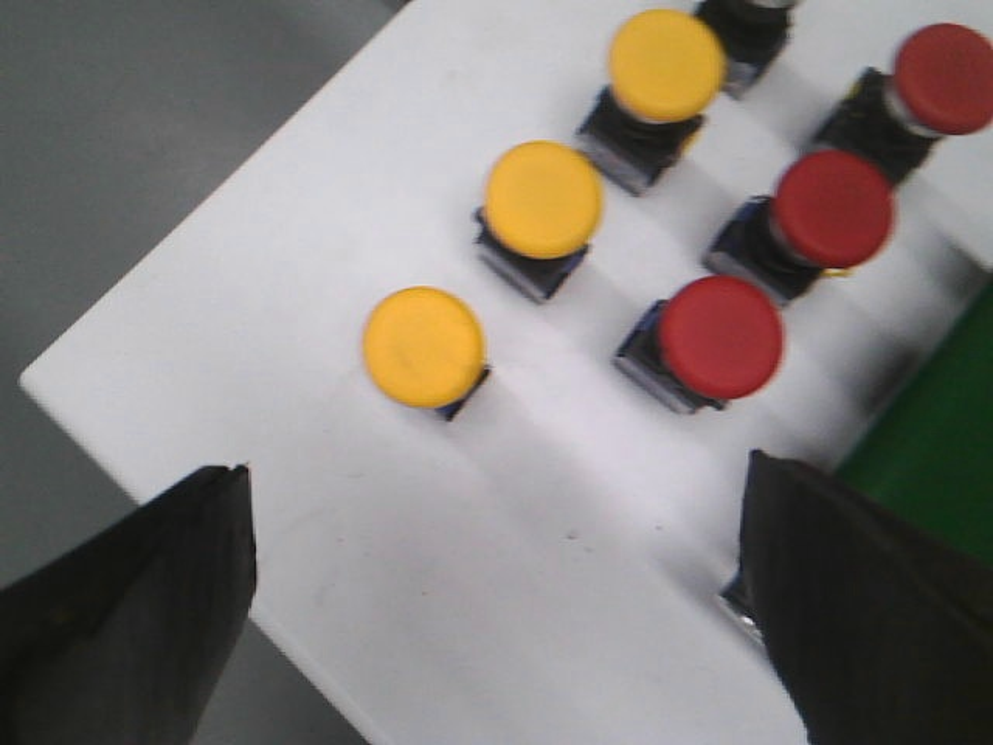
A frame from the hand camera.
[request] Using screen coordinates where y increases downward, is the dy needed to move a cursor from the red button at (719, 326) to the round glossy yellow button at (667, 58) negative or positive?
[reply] Negative.
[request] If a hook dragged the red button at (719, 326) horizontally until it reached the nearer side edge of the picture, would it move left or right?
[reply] Right.
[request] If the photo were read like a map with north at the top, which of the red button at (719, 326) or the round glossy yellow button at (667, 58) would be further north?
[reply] The round glossy yellow button.
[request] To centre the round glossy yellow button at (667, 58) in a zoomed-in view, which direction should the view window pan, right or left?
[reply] Right.
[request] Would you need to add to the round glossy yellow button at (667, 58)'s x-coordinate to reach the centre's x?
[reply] No.
